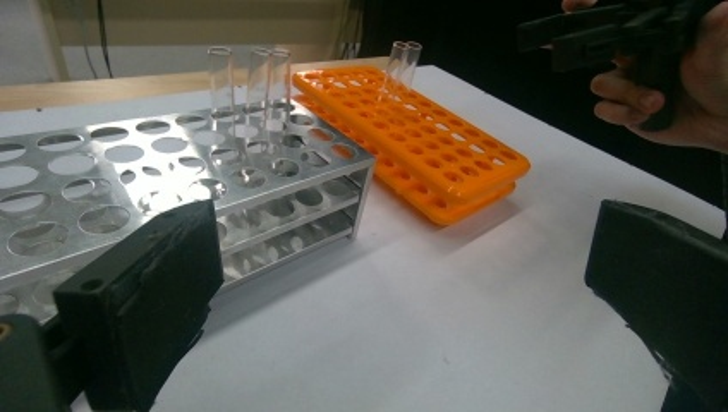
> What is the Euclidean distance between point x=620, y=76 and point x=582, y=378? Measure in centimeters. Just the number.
23.5
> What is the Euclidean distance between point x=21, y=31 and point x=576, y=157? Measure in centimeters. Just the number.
254.0
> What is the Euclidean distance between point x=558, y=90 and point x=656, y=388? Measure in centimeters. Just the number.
101.7
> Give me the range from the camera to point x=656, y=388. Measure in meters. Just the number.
0.242
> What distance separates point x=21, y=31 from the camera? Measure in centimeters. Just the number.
185.3
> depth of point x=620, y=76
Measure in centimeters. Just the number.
30.0
